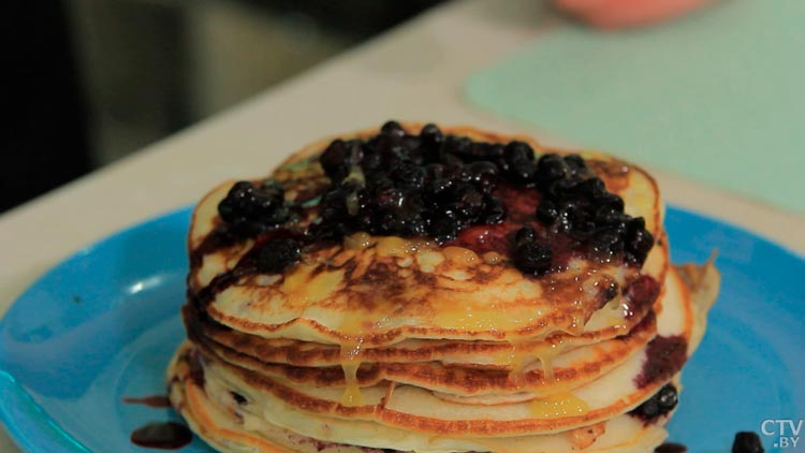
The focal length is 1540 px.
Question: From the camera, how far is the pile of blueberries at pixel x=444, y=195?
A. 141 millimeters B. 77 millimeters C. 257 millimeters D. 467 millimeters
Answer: D.

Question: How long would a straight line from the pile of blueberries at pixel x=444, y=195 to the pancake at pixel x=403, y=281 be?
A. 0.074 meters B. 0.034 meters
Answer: B.

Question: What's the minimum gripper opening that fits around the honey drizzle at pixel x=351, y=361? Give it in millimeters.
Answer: 6 millimeters

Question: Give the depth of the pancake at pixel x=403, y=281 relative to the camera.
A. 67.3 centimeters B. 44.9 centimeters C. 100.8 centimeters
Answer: B.

